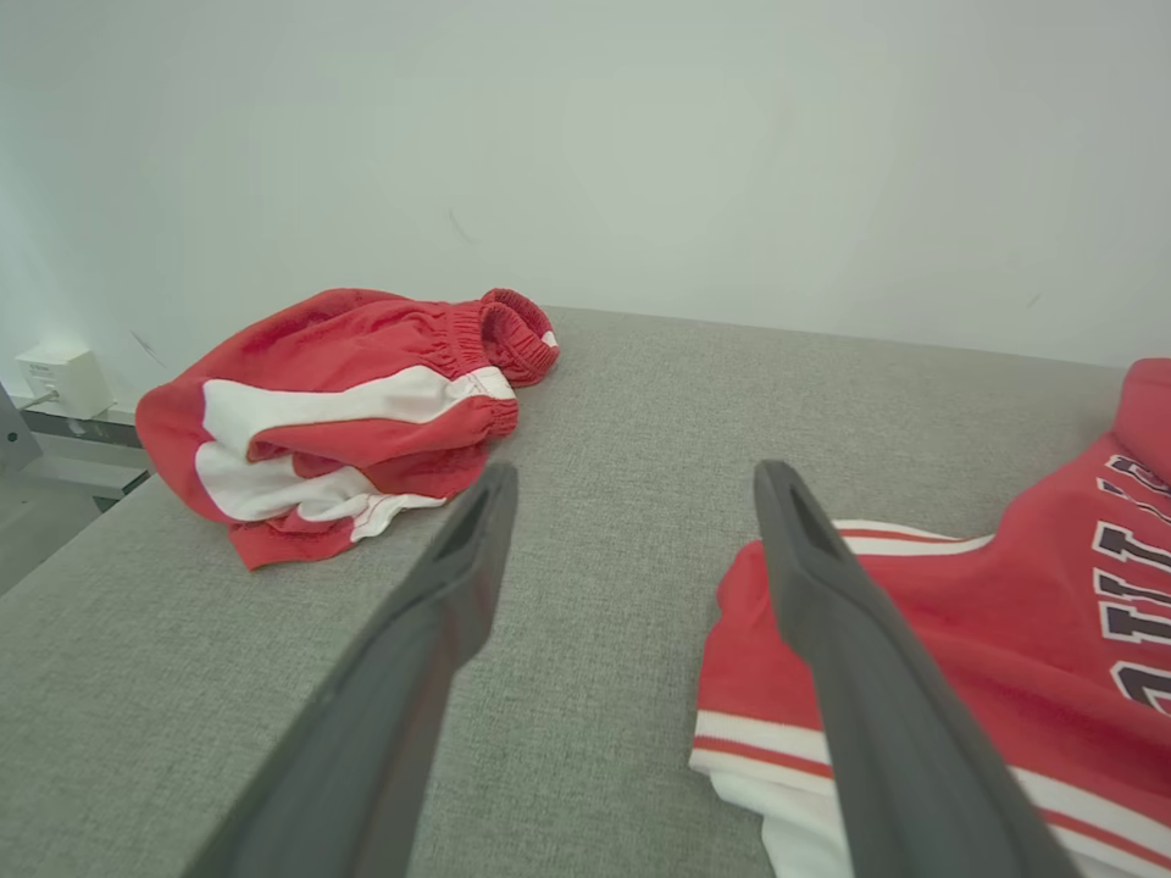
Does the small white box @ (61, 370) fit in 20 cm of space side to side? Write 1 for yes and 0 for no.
1

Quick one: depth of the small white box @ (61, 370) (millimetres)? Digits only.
723

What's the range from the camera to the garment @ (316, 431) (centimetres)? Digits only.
22.2

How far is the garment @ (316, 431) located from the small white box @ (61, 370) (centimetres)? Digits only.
80.0

